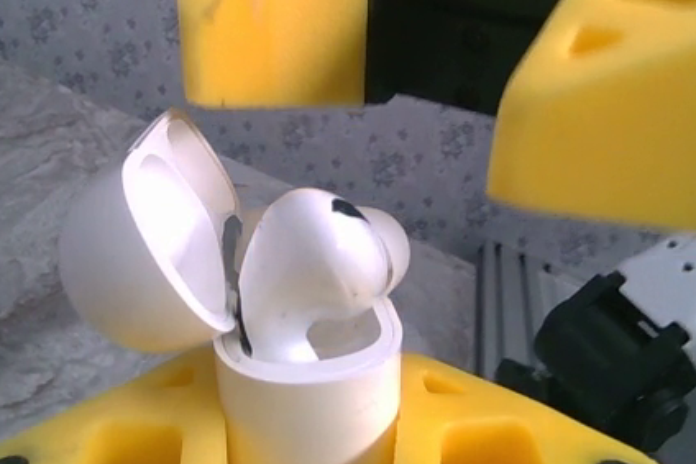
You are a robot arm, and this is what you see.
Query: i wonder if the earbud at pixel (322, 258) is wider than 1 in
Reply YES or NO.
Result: NO
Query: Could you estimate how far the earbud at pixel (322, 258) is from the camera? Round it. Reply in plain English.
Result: The earbud at pixel (322, 258) lies at roughly 7 cm from the camera.
